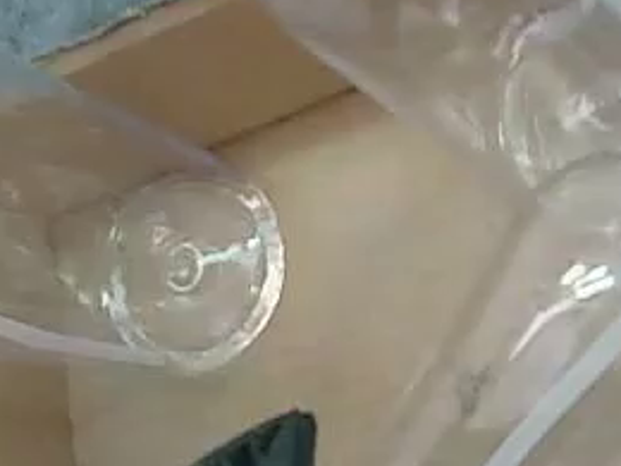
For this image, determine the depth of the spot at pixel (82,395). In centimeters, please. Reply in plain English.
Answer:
About 21 cm.
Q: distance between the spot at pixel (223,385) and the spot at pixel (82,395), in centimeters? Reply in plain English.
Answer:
Just about 3 cm.
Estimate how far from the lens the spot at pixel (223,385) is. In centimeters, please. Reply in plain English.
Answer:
It's roughly 19 cm from the lens.
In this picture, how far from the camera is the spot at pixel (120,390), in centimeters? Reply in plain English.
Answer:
Close to 21 cm.
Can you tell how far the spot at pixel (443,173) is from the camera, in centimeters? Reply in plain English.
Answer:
That's 18 cm.
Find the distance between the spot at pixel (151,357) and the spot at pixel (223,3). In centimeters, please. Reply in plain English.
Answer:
Roughly 6 cm in a straight line.
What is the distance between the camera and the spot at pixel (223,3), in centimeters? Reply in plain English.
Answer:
Estimated at 16 cm.
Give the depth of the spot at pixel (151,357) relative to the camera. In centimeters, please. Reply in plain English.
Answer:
19 cm from the camera.
